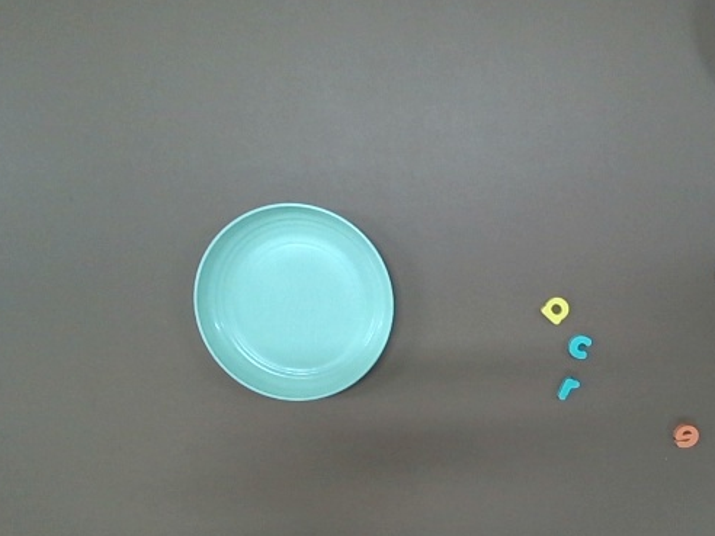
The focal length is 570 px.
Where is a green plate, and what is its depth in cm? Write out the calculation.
Location: (292, 288)
Edge pixels: (195, 302), (393, 302)
Size in pixels = 393 - 195 = 198 px
Actual size ≈ 19.6 cm
Distance = focal length · actual size / size in pixels = 570 · 19.6 / 198 = 56.4 cm
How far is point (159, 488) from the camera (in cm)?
62.2
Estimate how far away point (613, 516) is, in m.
0.638
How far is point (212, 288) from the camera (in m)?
0.563
